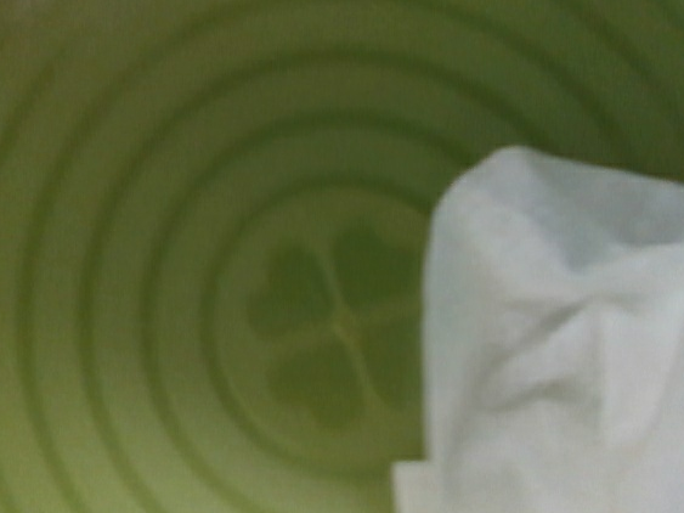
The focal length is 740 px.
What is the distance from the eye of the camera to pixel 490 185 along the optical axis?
84 mm

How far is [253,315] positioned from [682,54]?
0.06 meters

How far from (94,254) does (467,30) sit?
50mm

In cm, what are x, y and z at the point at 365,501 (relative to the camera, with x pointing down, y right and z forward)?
(2.8, 0.3, 8.4)

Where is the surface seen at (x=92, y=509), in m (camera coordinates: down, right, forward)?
(0.029, -0.028, 0.084)

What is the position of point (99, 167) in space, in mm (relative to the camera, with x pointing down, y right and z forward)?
(-10, -28, 85)

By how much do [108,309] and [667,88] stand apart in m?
0.07

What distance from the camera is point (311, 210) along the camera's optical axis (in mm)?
84

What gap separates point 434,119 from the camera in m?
0.08

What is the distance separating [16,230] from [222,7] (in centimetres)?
3.5

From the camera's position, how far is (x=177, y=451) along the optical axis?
0.276 ft

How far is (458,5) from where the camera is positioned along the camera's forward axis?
8.4 centimetres

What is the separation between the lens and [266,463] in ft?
0.28

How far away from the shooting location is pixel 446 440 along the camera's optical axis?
8.4 centimetres

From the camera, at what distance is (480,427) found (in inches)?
3.32

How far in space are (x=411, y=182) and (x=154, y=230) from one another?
3.0 centimetres

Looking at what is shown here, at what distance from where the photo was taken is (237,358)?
0.08m

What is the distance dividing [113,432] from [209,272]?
0.02 meters
